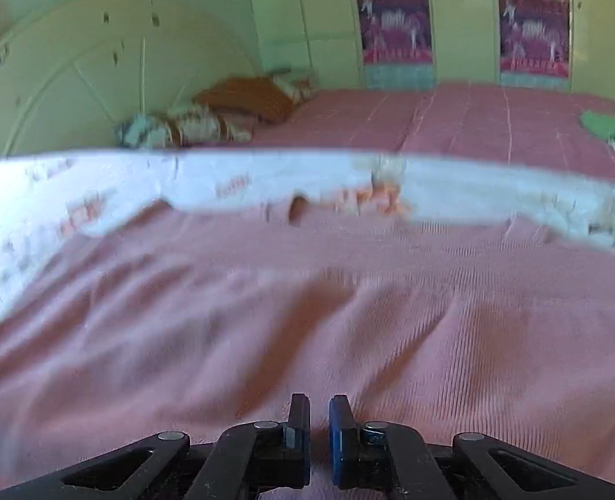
deeper of pixel 526,266 and pixel 279,399 = pixel 526,266
deeper of pixel 152,33 and pixel 413,5 = pixel 413,5
deeper of pixel 553,53 and pixel 357,68 = pixel 357,68
pixel 411,47 ↔ pixel 279,399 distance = 2.3 m
